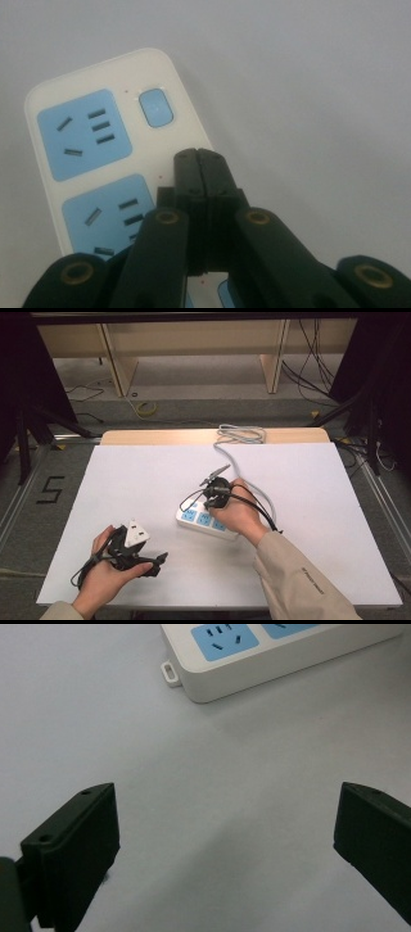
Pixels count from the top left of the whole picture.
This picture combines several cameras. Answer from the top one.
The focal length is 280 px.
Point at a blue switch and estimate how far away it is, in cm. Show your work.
Pixel: (156, 108)
Edge pixels: (144, 112), (168, 103)
Apparent span = sqrt((168 - 144)^2 + (112 - 103)^2) = 26 px
True span ≈ 1.1 cm
Depth = focal length * true span / apparent span = 280 * 1.1 / 26 = 11.8 cm
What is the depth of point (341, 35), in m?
0.169
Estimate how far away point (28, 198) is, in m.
0.140
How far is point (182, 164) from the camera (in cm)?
9.1
